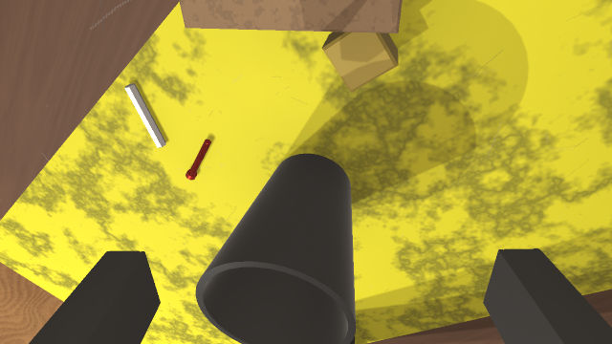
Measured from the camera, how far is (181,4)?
0.357ft

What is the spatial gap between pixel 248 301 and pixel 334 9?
5.24 inches

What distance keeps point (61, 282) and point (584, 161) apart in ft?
1.38

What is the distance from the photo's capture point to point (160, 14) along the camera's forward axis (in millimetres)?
163

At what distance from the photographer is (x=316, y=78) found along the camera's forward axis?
16.6cm

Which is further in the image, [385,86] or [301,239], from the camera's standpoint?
[385,86]

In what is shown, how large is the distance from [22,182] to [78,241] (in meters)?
0.06

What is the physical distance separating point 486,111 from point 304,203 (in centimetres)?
9.3

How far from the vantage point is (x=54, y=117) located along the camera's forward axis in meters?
0.21

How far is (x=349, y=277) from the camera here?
139 mm

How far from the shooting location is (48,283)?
1.135 ft

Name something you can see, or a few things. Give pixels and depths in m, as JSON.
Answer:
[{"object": "cup", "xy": [293, 243], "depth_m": 0.130}, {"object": "cube", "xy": [360, 56], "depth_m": 0.135}, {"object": "bolt", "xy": [198, 161], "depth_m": 0.205}]

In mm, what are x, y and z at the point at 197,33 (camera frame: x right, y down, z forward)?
(-51, -65, 165)

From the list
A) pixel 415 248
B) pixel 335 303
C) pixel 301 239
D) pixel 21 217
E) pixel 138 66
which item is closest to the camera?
pixel 301 239

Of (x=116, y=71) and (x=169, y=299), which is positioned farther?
(x=169, y=299)

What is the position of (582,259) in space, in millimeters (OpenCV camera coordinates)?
(157, 50, 198)

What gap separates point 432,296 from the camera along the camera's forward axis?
0.798ft

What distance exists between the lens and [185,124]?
0.647ft
